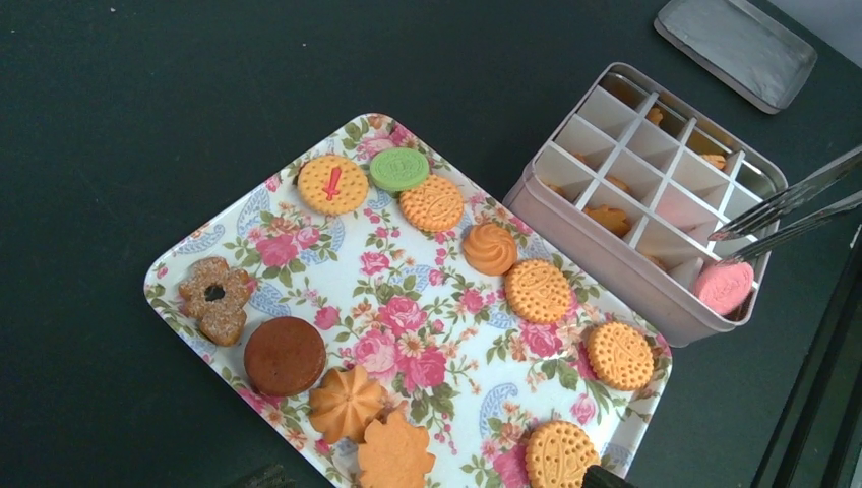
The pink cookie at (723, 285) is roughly 1.4 in across.
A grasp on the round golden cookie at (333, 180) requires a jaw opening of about 1.8 in.
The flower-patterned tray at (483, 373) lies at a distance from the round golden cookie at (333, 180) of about 6.5 in.
